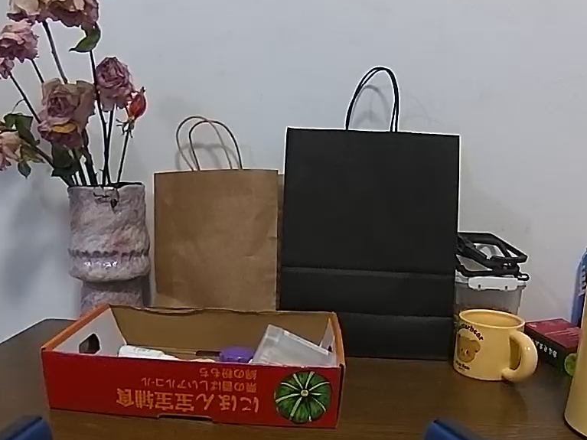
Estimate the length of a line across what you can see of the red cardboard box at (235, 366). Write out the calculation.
Real size ≈ 32.8 cm
Endpoints: (42, 361), (343, 370)
Apparent size = √((343 − 42)² + (370 − 361)²) = 301 px
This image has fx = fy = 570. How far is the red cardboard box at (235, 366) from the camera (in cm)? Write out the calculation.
Distance = focal length × real size ÷ apparent size = 570 × 32.8 ÷ 301 = 62.1 cm
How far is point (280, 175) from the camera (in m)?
0.903
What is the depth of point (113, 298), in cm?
89.2
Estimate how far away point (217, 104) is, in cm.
90.8
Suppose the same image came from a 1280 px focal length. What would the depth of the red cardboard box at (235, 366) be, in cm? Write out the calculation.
Distance = focal length × real size ÷ apparent size = 1280 × 32.8 ÷ 301 = 139.5 cm
